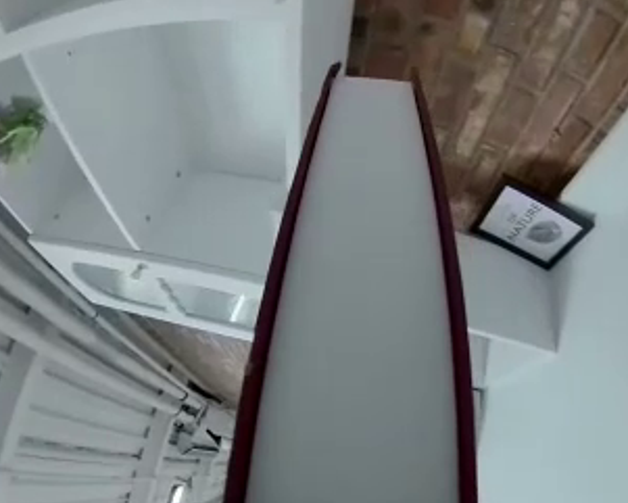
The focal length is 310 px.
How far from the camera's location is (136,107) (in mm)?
512

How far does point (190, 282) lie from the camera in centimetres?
60.8

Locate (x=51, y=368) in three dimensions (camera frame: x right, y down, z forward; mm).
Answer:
(-1764, 634, 1687)

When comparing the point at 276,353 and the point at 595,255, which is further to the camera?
the point at 595,255

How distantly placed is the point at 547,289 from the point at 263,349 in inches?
27.55

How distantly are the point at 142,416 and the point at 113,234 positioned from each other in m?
3.043

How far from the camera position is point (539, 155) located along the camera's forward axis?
54.2 centimetres

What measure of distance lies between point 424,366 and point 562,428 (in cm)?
55.1

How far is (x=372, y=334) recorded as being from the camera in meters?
0.096

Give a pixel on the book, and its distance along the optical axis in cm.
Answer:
(357, 368), 9.0 cm

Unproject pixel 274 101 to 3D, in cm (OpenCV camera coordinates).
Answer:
(-7.1, -26.8, 57.2)

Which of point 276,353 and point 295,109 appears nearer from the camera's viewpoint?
point 276,353

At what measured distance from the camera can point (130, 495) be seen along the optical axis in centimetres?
240.2

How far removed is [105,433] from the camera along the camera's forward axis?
218.9cm

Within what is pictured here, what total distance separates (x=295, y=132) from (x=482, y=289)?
0.452 metres

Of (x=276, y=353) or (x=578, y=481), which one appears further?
(x=578, y=481)

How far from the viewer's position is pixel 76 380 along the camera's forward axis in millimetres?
1904

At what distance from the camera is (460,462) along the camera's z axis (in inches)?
2.76
